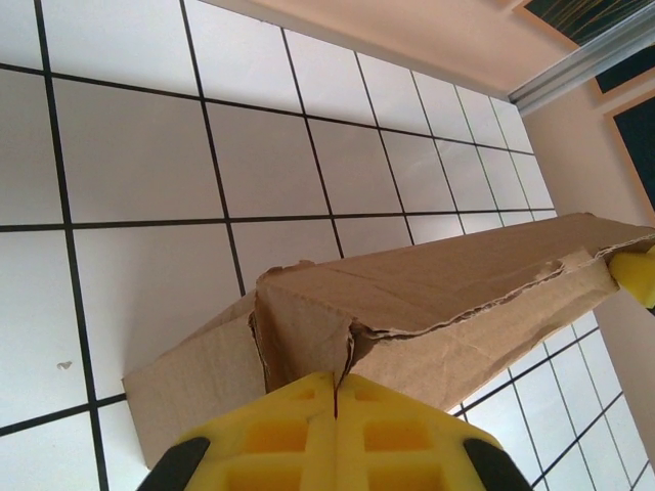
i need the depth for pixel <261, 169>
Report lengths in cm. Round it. About 33 cm.
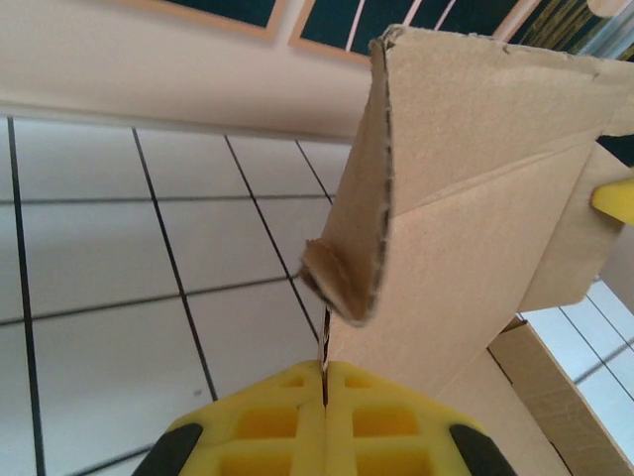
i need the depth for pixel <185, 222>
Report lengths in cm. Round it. About 35 cm.
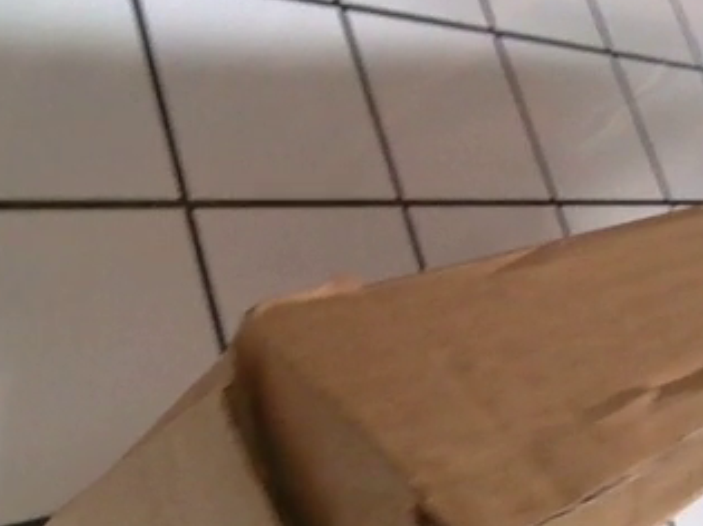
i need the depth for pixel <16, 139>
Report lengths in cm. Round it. About 30 cm.
